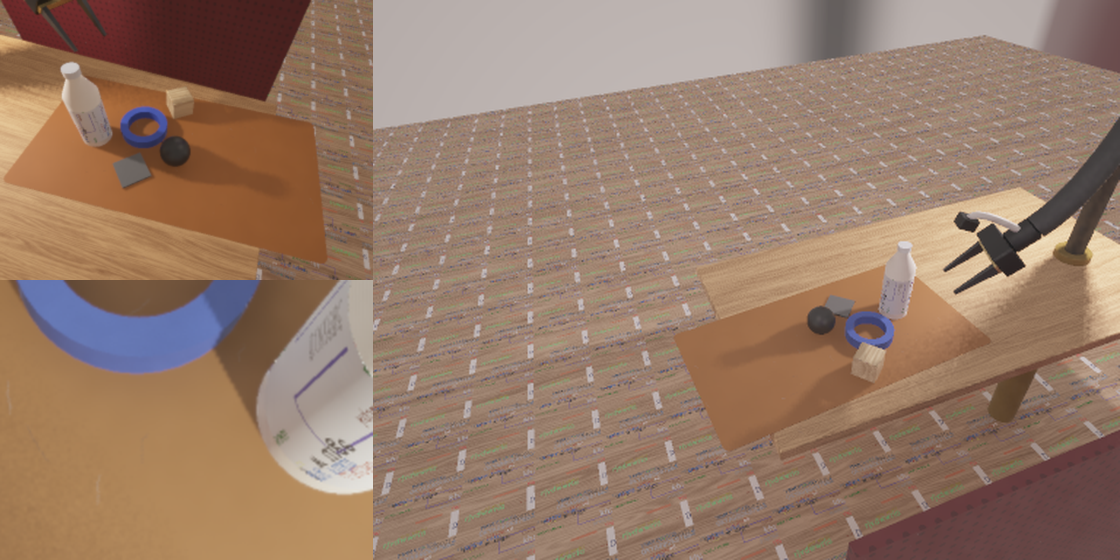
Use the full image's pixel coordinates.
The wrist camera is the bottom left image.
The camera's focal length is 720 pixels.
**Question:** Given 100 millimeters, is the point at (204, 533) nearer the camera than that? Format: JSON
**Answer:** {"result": false}

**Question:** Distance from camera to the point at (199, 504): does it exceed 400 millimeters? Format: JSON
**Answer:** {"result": false}

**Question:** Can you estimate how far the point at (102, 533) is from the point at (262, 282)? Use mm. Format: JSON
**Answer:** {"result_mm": 132}

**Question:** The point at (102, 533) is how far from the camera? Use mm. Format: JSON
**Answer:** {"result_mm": 296}

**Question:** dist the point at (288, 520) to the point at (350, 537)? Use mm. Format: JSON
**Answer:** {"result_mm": 25}

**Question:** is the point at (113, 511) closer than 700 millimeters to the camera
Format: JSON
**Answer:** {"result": true}

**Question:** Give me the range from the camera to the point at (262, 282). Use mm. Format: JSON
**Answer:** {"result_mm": 329}

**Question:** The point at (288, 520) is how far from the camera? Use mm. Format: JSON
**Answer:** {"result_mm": 306}

